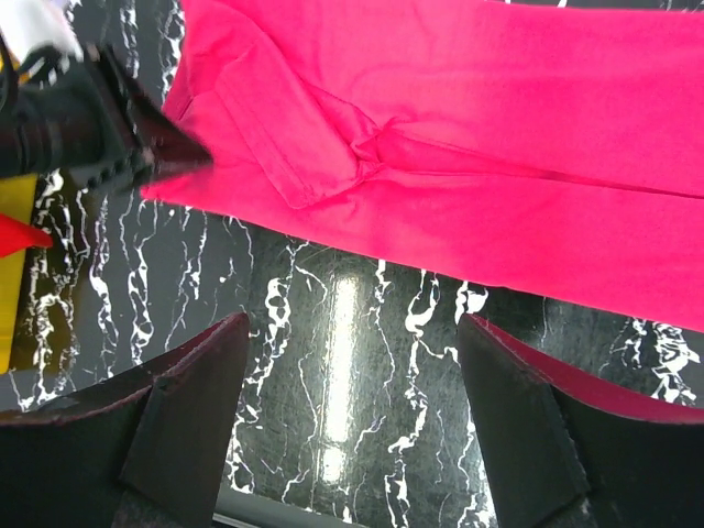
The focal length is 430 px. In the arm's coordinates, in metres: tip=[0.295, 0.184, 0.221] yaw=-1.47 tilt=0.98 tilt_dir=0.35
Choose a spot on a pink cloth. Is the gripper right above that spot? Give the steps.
Pink cloth: pixel (492, 143)
Spot straight below the gripper: (443, 308)
Error right in the image ≈ 0.042 m
Error up in the image ≈ 0.126 m
Image right, in the arm's axes = (cos(yaw), sin(yaw)) = (cos(-1.47), sin(-1.47)) = (0.101, -0.995)
Image up, in the arm's axes = (-sin(yaw), cos(yaw)) = (0.995, 0.101)
Move = error right * image right + error up * image up = 0.042 * (0.101, -0.995) + 0.126 * (0.995, 0.101) = (0.130, -0.029) m
New position = tip + move = (0.295, 0.184) + (0.130, -0.029) = (0.425, 0.155) m
Distance to move = sqrt(0.130^2 + (-0.029)^2) = 0.133 m
Lined up (within 0.02 m)? 0.133 >= 0.02, so no
